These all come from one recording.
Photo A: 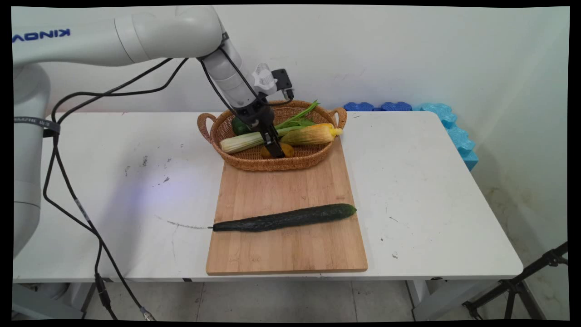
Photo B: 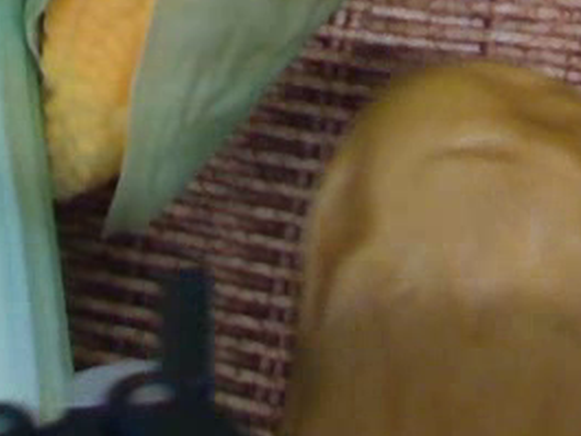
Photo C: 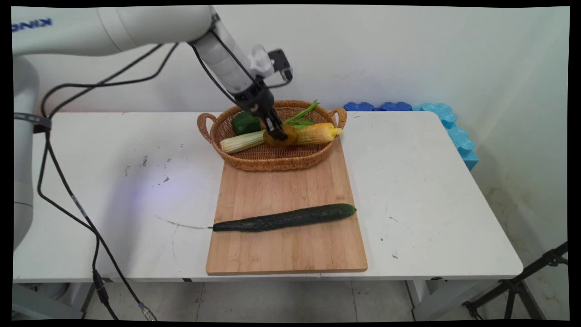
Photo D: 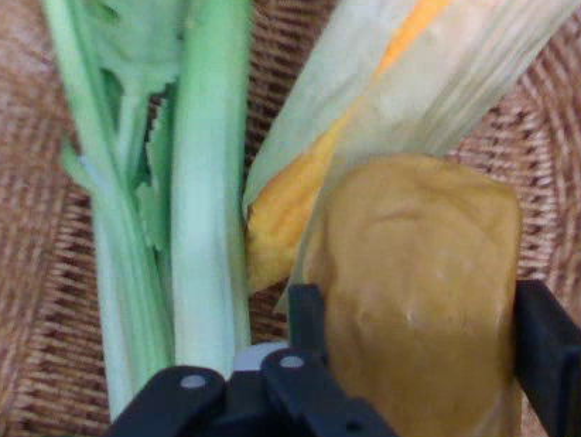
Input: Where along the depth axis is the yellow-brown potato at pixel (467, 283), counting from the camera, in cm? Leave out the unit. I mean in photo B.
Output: 18.2
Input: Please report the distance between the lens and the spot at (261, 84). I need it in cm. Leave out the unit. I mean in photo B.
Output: 20.0
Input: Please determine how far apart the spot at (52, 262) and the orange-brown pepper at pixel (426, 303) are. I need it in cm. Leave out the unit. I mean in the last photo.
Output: 16.2
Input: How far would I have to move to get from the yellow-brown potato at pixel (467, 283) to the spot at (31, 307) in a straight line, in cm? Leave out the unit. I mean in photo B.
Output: 6.9
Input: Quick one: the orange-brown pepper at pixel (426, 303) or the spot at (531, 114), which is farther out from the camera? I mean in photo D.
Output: spot at (531, 114)
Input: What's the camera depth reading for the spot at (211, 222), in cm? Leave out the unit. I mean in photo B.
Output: 24.2
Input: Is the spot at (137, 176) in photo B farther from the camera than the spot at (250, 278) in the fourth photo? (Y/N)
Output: N
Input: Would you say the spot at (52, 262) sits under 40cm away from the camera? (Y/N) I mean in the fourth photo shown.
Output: Y
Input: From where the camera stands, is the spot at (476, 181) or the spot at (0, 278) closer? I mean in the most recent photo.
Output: spot at (476, 181)
